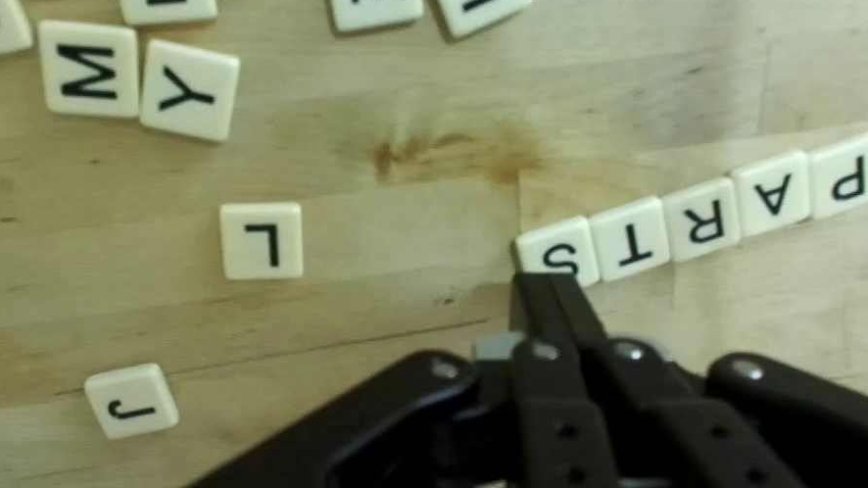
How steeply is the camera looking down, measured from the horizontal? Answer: 63°
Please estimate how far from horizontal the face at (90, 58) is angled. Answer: 2°
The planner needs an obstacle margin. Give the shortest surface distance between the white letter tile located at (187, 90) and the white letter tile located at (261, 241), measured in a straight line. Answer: 1.6 cm
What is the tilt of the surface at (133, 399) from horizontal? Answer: 2°
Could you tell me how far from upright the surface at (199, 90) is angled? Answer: 89°
